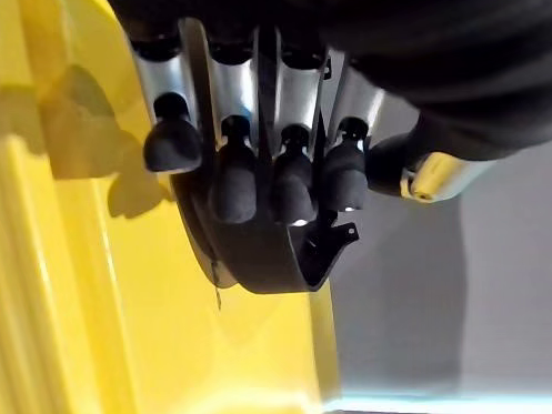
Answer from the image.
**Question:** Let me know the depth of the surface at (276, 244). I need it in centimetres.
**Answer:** About 13.7 cm

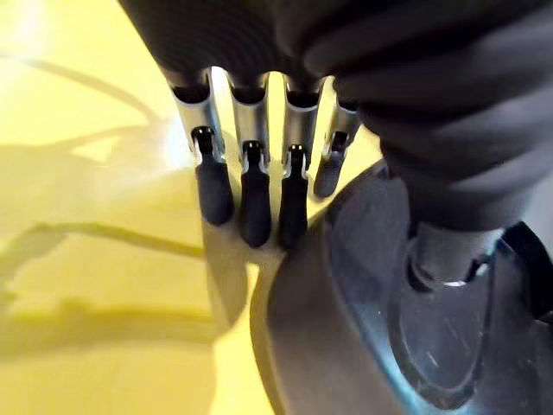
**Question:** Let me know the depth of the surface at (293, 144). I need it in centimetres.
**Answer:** About 13.0 cm

